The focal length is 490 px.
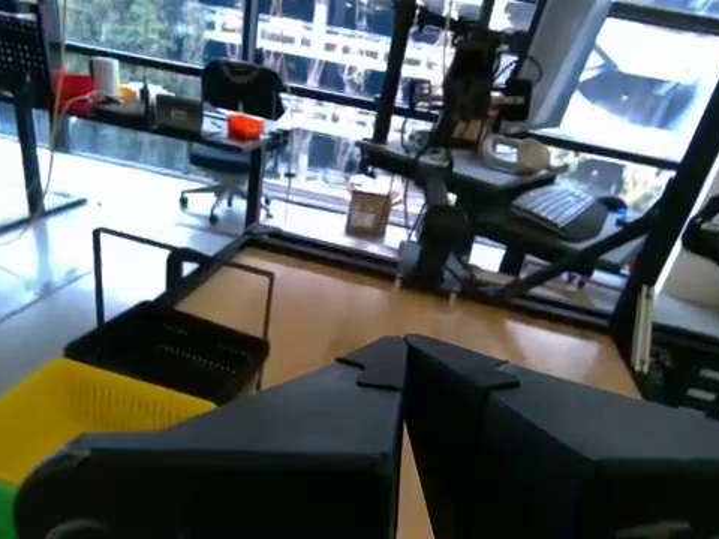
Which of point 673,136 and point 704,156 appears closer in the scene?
point 704,156

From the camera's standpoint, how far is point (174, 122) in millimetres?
2161

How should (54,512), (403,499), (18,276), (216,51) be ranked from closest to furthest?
(54,512), (403,499), (18,276), (216,51)

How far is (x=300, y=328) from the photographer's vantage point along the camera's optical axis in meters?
0.70

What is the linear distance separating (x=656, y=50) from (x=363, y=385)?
120.49 inches

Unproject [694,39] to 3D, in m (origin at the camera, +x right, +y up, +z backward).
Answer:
(1.681, 1.154, -2.416)

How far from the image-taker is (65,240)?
2.42 meters

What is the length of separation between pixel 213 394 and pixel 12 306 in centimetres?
184.6

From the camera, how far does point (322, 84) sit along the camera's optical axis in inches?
118.22

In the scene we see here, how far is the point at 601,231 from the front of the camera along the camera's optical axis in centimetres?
114.8

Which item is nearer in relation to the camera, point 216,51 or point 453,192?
point 453,192

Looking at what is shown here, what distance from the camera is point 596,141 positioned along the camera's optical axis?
2683 millimetres

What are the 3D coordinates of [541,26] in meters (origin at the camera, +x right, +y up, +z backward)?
(0.438, 0.586, -1.162)

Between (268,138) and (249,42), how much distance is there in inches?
39.94

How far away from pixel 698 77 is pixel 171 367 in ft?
9.72

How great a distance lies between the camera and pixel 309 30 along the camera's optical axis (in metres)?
2.91

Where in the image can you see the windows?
[324, 44]

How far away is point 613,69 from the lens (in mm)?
2552
